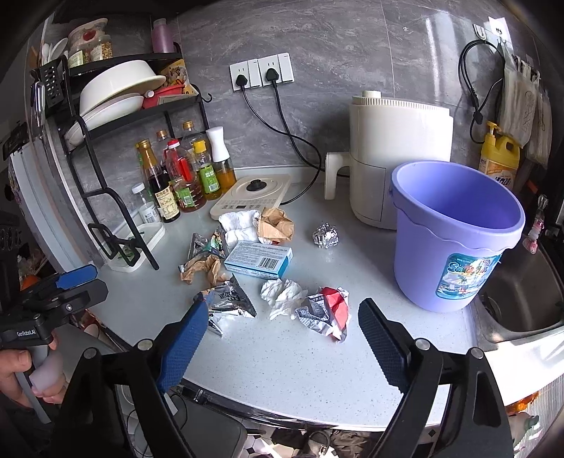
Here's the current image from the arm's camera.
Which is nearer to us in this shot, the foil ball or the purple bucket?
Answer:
purple bucket
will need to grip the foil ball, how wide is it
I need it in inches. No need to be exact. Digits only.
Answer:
2
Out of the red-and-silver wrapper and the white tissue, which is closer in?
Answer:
red-and-silver wrapper
